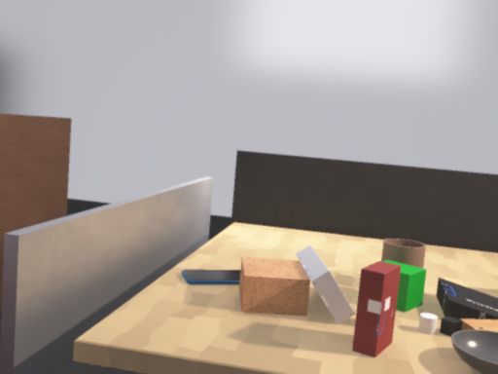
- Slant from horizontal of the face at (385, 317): 90°
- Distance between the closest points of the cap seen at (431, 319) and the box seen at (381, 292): 7.9 centimetres
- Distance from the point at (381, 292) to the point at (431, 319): 16.2 centimetres
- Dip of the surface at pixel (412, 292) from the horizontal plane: 90°
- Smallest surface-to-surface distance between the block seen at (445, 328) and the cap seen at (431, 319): 0.6 centimetres
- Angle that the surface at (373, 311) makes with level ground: 90°
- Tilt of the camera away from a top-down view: 84°
